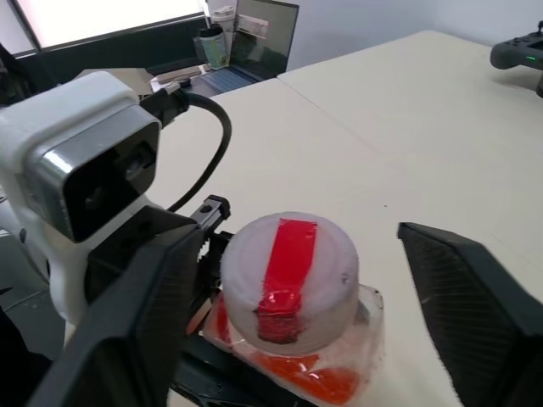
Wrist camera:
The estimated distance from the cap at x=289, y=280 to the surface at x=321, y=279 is 0.9 cm.
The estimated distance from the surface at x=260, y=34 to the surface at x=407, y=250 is 99.2 cm.
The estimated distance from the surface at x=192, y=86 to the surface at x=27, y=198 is 94.5 cm.
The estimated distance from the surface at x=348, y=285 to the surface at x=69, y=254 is 10.3 cm.
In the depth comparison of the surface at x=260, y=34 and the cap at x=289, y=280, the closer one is the cap at x=289, y=280.
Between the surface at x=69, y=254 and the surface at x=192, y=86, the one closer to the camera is the surface at x=69, y=254.
